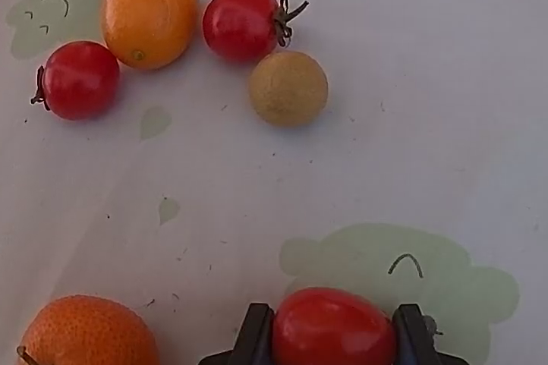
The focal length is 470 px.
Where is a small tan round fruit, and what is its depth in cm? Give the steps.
Position in the image: (289, 89)
Opposite edges: (249, 89), (327, 89)
Size in pixels = 327 - 249 = 78 px
Actual size ≈ 2.2 cm
Distance = focal length · actual size / size in pixels = 470 · 2.2 / 78 = 13.3 cm
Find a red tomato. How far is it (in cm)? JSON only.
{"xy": [332, 343], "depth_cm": 10.4}
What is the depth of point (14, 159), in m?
0.142
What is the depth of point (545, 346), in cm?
12.0
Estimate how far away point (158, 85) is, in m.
0.149
